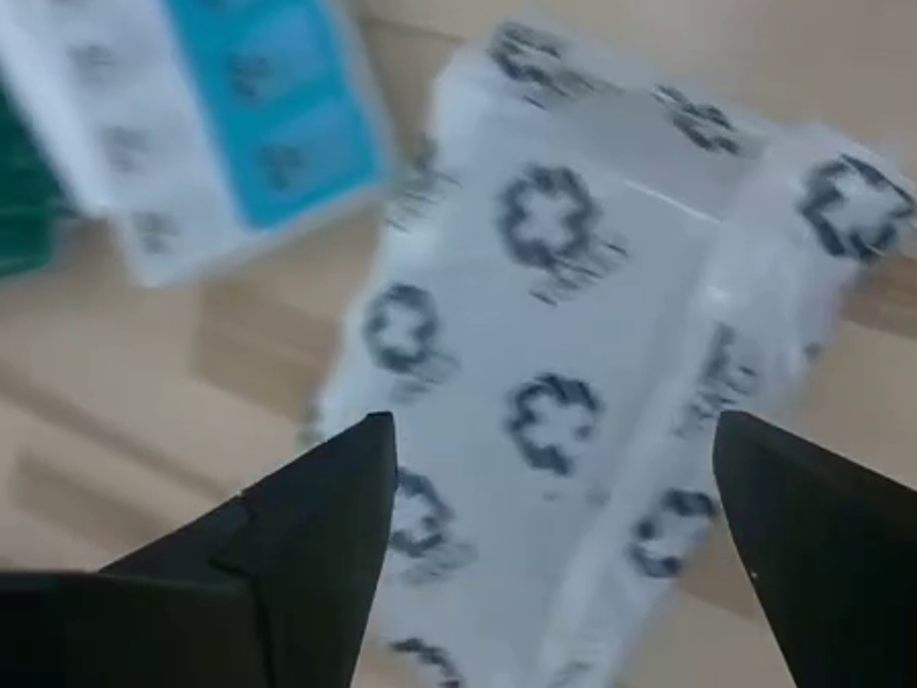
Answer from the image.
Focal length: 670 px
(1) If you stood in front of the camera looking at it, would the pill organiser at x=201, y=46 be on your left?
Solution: no
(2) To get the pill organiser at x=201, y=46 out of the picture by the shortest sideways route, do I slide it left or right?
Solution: left
